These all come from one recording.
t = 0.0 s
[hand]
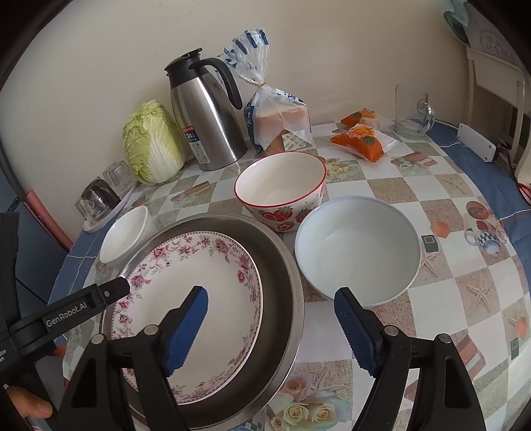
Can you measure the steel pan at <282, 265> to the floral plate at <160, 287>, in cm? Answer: roughly 15.3 cm
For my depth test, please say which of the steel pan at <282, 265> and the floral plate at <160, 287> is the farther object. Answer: the floral plate
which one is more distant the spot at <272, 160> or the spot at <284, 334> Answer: the spot at <272, 160>
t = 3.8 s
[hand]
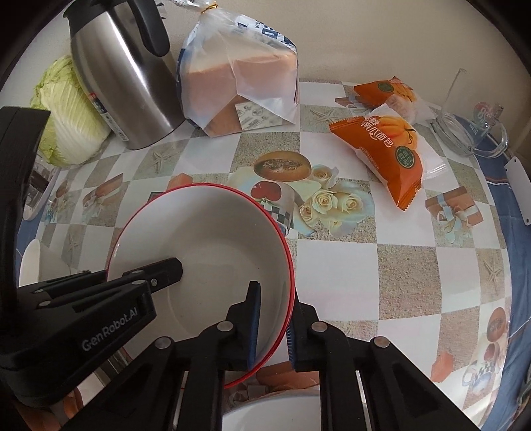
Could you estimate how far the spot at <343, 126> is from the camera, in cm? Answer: roughly 16.6 cm
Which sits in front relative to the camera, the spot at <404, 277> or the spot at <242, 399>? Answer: the spot at <242, 399>
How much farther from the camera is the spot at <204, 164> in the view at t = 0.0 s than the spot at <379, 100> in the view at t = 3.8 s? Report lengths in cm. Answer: 24.6 cm
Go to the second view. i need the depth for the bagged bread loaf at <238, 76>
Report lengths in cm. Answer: roughly 13.1 cm
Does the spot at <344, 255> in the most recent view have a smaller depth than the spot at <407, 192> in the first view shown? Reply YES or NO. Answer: YES
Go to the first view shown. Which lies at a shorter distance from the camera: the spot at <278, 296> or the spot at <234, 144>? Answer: the spot at <278, 296>
